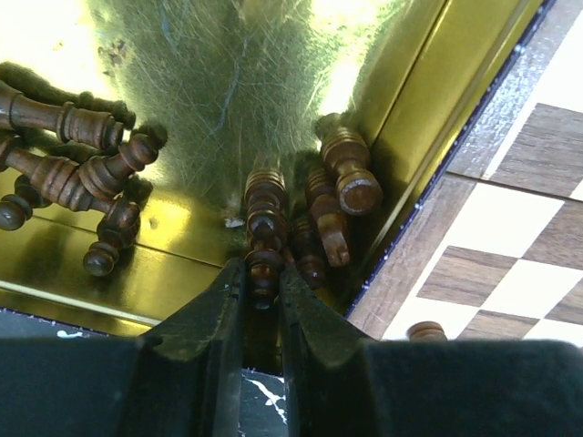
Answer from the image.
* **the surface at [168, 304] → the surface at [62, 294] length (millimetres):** 35
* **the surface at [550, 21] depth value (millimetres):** 109
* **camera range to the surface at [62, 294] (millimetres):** 125
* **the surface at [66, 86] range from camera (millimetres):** 127
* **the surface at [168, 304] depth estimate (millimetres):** 134
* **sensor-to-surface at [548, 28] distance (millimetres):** 110
